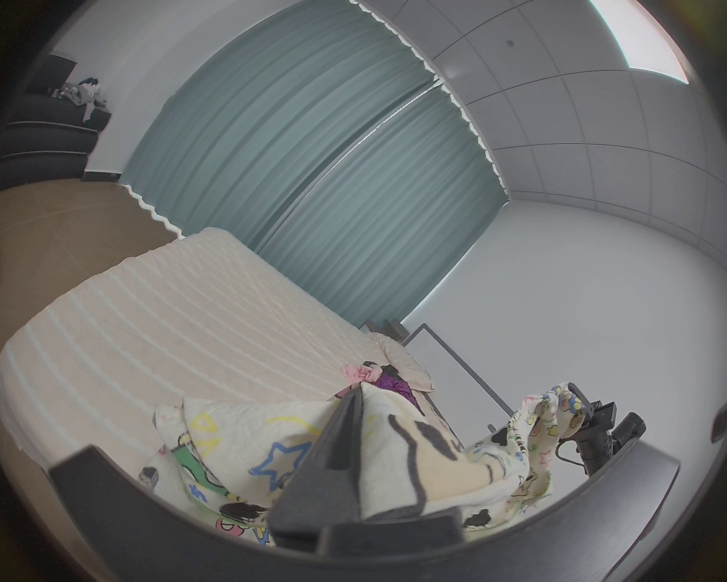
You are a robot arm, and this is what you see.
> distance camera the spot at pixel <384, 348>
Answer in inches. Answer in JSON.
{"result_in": 67.9}
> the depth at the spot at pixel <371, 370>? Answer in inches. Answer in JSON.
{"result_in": 39.1}
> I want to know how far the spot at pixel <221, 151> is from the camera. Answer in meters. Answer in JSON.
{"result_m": 1.183}
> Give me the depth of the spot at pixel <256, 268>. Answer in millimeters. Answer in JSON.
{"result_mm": 1136}
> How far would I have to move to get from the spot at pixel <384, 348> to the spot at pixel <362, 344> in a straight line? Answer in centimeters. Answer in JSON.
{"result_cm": 31.6}
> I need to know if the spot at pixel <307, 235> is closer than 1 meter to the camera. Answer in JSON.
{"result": false}
